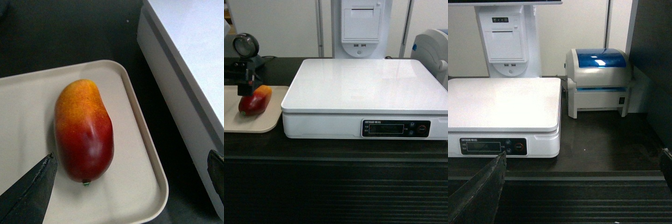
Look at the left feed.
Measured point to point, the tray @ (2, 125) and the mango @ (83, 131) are 0.130 m apart.
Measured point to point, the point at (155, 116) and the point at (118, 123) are 0.049 m apart.
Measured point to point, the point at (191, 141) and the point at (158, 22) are 0.136 m apart.
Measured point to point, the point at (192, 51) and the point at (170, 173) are 0.133 m apart.
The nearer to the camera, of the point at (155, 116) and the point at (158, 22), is the point at (158, 22).
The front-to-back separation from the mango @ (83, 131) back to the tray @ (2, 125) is 0.064 m.
